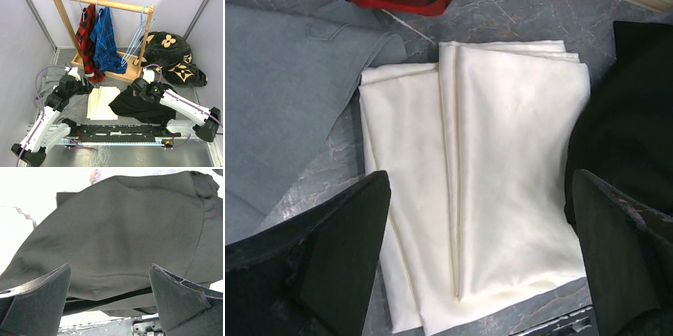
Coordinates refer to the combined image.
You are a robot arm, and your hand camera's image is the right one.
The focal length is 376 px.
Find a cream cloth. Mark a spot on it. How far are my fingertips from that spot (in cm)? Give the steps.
Where the fingertips would meet: pixel (479, 176), depth: about 14.9 cm
Cream cloth: pixel (480, 166), depth: about 34.0 cm
Forward = object depth - fingertip depth = 34.0 - 14.9 = 19.1 cm
Right of the fingertips: about -0.3 cm
Down from the fingertips: about 1.6 cm
Distance = sqrt(forward^2 + right^2 + down^2) = sqrt(19.1^2 + (-0.3)^2 + 1.6^2) = 19.2 cm
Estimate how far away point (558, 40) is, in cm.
40.2
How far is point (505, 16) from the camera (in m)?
0.383
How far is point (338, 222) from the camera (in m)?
0.095
